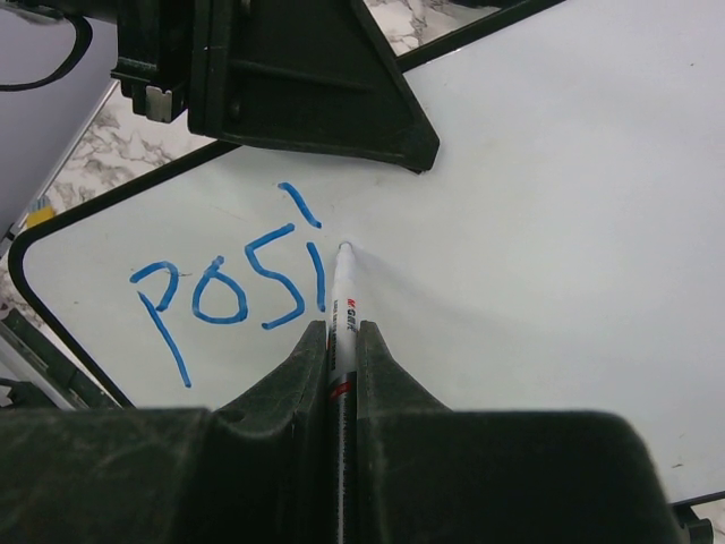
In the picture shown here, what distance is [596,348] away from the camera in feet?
0.706

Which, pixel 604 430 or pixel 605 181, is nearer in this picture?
pixel 604 430

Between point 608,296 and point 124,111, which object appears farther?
point 124,111

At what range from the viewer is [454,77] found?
15.8 centimetres

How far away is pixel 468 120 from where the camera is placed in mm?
165

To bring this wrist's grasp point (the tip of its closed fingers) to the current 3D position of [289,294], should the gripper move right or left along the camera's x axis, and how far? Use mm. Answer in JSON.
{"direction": "left", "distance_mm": 28}

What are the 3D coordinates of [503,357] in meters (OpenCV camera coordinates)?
(0.067, 0.040, 0.216)

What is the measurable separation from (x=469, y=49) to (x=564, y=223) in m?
0.080

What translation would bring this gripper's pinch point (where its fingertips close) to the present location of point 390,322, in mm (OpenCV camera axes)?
(17, 2, 56)

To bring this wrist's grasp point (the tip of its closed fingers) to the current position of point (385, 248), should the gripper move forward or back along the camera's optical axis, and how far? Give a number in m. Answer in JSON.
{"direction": "forward", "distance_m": 0.039}

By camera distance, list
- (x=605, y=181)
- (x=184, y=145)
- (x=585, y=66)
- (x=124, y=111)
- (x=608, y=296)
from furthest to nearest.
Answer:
(x=124, y=111) > (x=184, y=145) > (x=608, y=296) > (x=605, y=181) > (x=585, y=66)

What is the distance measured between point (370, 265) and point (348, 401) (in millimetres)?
101

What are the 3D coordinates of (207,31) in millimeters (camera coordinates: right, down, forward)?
(-43, -67, 121)

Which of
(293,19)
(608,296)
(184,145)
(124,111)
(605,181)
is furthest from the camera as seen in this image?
(124,111)

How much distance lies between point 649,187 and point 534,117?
59mm

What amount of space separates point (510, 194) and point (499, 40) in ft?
0.185

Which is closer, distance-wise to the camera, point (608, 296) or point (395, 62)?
point (395, 62)

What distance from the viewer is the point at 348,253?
18.2 centimetres

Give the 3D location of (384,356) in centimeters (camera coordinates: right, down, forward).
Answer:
(0.5, 2.1, 11.4)

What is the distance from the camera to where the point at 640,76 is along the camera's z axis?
158mm

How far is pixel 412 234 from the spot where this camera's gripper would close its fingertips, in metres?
0.057

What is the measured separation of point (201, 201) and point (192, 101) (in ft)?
0.166

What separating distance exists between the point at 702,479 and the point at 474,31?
0.938ft

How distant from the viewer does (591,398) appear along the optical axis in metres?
0.230

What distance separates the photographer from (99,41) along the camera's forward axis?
51.6 centimetres

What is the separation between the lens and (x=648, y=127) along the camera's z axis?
166mm

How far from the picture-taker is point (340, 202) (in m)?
0.178
